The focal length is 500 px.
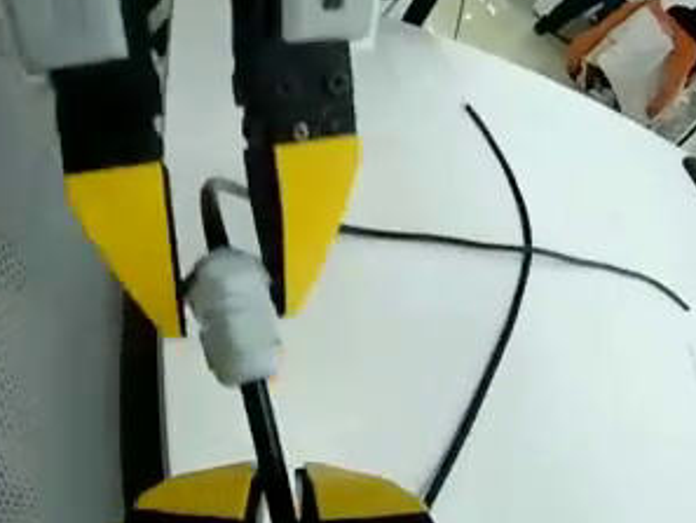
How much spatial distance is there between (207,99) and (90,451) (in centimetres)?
25.4

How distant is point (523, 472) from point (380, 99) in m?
0.331

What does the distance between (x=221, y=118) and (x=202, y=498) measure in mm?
295

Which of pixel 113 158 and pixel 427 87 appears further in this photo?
pixel 427 87

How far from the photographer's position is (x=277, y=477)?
0.353ft

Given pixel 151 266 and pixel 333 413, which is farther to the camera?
pixel 333 413

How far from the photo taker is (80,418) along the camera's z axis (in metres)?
0.199

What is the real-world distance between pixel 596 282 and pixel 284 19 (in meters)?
0.443

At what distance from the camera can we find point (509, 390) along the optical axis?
0.321 meters

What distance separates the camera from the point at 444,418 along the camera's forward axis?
0.284 metres

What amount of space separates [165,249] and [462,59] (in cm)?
57.0

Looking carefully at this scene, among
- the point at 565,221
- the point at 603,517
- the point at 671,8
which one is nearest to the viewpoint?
the point at 603,517

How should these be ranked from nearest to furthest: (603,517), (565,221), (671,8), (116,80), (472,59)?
(116,80), (603,517), (565,221), (472,59), (671,8)

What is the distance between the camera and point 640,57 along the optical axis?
8.135 feet

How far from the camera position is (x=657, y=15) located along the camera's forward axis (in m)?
2.356

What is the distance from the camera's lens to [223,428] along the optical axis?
0.224 m

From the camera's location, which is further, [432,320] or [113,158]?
[432,320]

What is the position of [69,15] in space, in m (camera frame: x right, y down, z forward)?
(-0.052, -0.047, 0.075)

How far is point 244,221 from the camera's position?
0.295 m

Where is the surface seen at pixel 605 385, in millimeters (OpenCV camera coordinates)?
(223, 105, 374)

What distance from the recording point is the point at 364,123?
0.405 metres

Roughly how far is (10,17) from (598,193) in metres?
0.616

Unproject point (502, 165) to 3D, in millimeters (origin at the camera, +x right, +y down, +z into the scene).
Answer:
(156, -94, 472)
